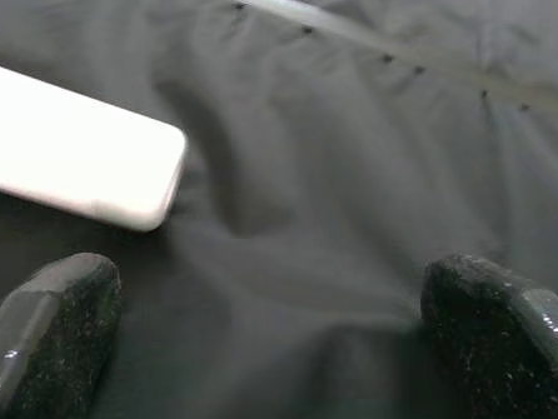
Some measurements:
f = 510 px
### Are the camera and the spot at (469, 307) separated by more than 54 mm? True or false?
True

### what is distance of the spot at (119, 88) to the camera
146 mm

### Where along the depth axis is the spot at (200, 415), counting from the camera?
85 mm

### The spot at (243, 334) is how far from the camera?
99 mm

